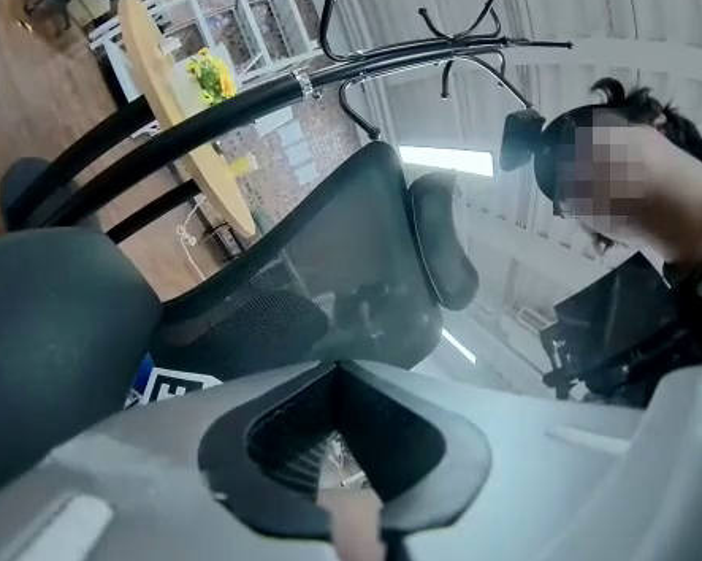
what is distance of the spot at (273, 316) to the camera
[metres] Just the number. 0.32
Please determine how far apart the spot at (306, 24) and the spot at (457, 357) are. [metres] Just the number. 4.93
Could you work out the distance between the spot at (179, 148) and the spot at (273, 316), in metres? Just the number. 0.27
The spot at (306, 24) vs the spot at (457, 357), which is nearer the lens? spot at (306, 24)
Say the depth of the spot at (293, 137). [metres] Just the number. 2.16
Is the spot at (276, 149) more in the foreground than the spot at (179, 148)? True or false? false
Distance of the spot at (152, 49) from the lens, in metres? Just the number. 0.28
